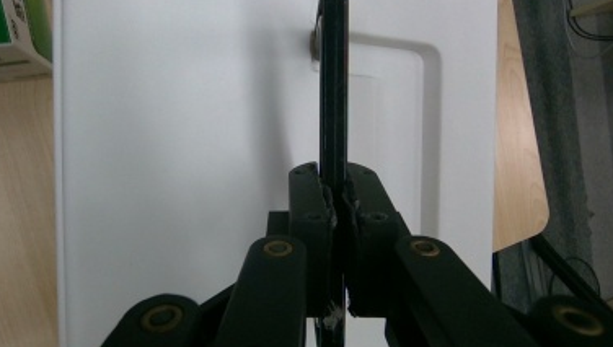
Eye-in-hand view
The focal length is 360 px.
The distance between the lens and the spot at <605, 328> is 56 millimeters.
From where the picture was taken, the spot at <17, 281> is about 262 millimeters away.
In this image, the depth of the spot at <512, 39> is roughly 406 millimeters.
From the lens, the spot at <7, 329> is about 261 millimeters away.
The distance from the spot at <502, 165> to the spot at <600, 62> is 1386 millimeters.
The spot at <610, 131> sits 1395 millimeters from the camera.
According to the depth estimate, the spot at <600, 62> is 1369 millimeters from the camera.
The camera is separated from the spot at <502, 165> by 406 millimeters.
